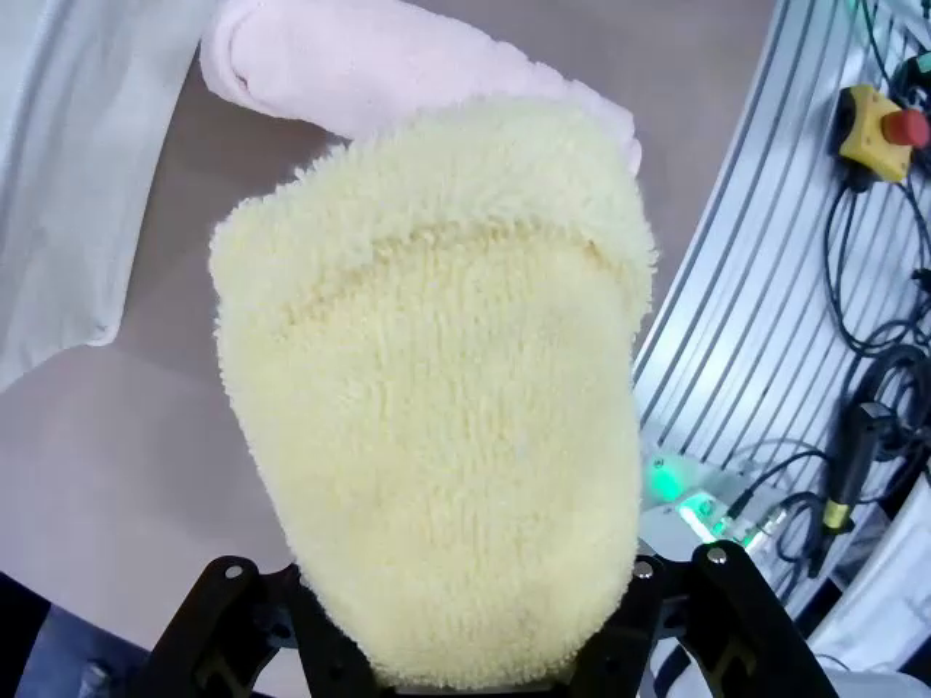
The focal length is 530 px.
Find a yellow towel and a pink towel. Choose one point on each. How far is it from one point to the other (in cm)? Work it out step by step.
Yellow towel: pixel (434, 298), depth ≈ 6.7 cm
Pink towel: pixel (351, 66), depth ≈ 19.1 cm
Difference in the image plane ≈ 12.0 cm
Depth difference = 19.1 - 6.7 = 12.4 cm
Total distance = √(difference in the image plane² + depth difference²) = √(12.0² + 12.4²) = 17.3 cm
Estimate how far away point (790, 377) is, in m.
0.497
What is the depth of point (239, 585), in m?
0.095
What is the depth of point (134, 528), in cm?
33.0
